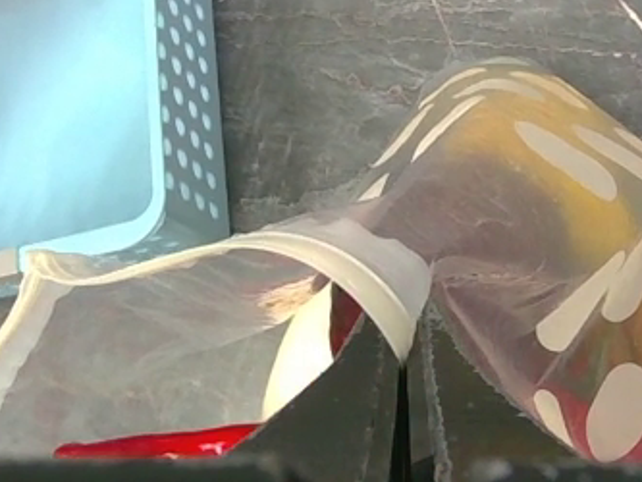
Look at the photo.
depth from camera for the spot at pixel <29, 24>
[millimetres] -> 476 millimetres
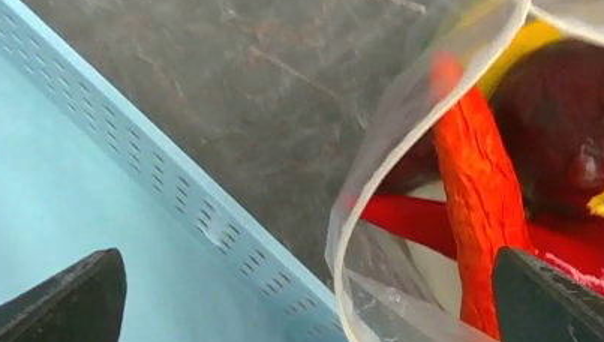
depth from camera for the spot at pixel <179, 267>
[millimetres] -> 334 millimetres
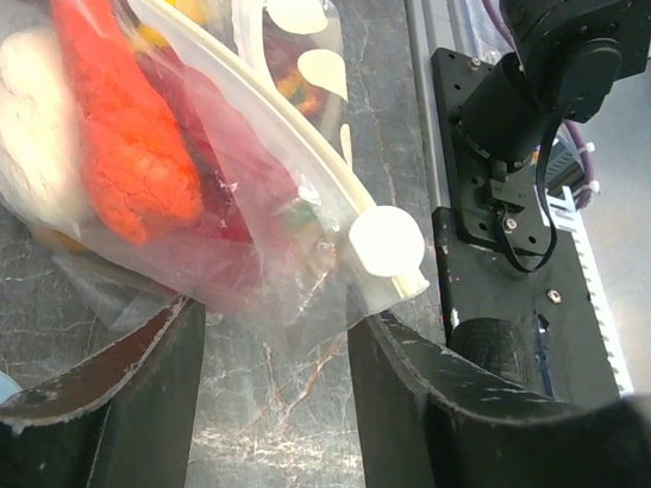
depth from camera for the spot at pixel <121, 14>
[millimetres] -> 142 millimetres
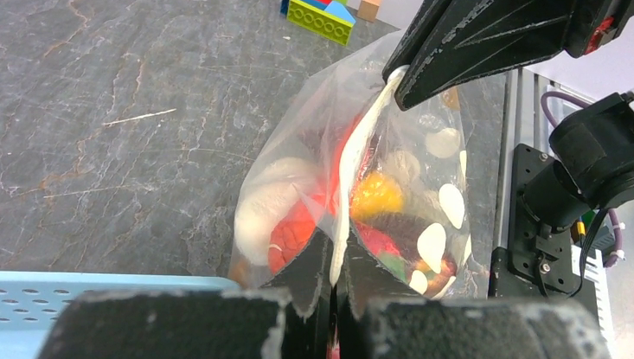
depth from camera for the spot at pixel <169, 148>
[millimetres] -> 375 millimetres
